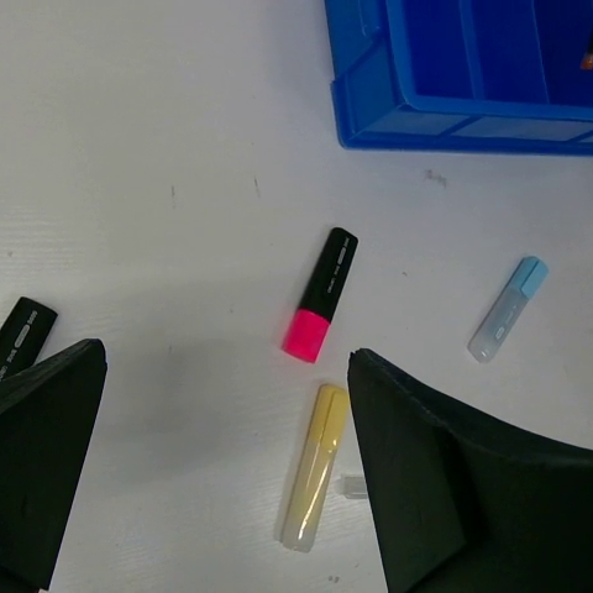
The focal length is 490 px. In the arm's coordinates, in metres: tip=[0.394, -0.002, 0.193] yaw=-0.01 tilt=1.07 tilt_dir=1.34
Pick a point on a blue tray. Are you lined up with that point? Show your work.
Blue tray: at (436, 74)
Spot straight below the gripper: (131, 362)
Error right in the picture ≈ 0.231 m
Error up in the picture ≈ 0.237 m
Picture right, in the arm's axes = (cos(yaw), sin(yaw)) = (cos(-0.01), sin(-0.01)) = (1.000, -0.010)
Picture up, in the arm's axes = (-sin(yaw), cos(yaw)) = (0.010, 1.000)
Move = error right × picture right + error up × picture up = 0.231 × (1.000, -0.010) + 0.237 × (0.010, 1.000) = (0.233, 0.235) m
Target = tip + move = (0.394, -0.002) + (0.233, 0.235) = (0.627, 0.233) m
Distance to move = √(0.233² + 0.235²) = 0.331 m
Lined up (within 0.02 m)? 0.331 ≥ 0.02, so no
